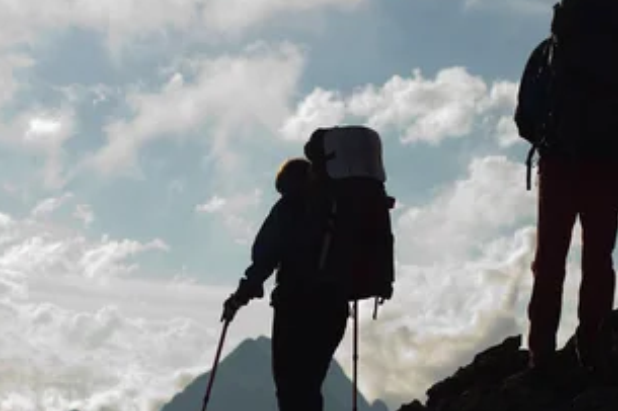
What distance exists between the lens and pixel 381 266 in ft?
43.8

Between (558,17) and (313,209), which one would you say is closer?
(558,17)

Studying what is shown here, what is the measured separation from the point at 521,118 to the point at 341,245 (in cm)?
313

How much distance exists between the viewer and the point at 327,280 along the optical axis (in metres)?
12.7

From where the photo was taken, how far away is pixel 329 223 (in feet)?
42.1

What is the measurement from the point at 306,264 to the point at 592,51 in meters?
4.35

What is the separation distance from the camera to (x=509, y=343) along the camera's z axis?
12.2m

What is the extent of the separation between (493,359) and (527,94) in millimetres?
3259

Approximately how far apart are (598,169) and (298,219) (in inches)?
153

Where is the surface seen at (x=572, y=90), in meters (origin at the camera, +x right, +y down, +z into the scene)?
(2.54, -1.11, 10.14)

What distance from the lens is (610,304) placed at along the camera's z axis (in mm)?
10616

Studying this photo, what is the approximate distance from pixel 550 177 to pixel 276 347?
4059 mm

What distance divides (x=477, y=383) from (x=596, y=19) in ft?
14.2

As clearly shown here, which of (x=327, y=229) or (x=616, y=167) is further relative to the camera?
(x=327, y=229)

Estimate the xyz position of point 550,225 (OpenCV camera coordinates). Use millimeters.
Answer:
(2400, 201, 10517)

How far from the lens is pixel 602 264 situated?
10.5 m

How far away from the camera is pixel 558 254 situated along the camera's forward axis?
1054 cm

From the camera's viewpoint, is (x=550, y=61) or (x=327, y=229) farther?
(x=327, y=229)

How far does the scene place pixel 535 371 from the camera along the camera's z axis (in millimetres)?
10043

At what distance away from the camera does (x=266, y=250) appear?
41.9 ft

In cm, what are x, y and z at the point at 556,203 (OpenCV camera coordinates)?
(244, -2, 1044)
